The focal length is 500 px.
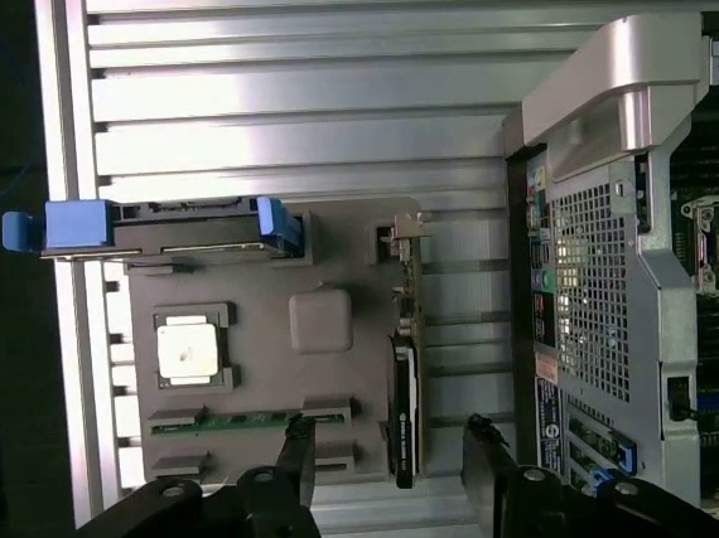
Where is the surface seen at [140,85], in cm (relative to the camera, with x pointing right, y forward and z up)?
(-16.5, 37.9, 13.9)

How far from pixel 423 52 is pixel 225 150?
0.17 meters

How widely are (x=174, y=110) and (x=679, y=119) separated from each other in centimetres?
32.8

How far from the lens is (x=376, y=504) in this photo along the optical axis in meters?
0.38

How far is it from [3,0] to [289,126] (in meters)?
1.33

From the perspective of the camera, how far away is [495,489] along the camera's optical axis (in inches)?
4.14

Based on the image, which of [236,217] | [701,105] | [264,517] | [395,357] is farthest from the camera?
[701,105]

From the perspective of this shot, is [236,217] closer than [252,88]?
Yes

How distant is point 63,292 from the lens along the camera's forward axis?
377 mm

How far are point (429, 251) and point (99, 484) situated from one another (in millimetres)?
314

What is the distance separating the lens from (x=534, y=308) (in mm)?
361

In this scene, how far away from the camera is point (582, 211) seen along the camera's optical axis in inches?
11.16

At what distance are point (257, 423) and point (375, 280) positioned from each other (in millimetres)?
134

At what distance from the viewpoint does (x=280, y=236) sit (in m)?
0.25

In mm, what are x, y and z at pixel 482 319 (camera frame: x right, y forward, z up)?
(95, 380, -39)

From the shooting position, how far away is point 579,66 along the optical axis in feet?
0.80

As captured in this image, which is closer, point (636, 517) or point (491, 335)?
point (636, 517)

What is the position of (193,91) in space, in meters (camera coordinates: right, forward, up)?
(-0.125, 0.379, 0.134)

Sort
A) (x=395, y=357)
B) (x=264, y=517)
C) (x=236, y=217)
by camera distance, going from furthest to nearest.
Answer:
(x=395, y=357), (x=236, y=217), (x=264, y=517)

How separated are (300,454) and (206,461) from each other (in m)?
0.28

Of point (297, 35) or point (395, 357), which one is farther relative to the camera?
point (297, 35)

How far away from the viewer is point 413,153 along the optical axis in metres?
0.38

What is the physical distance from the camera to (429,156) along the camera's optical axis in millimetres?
379
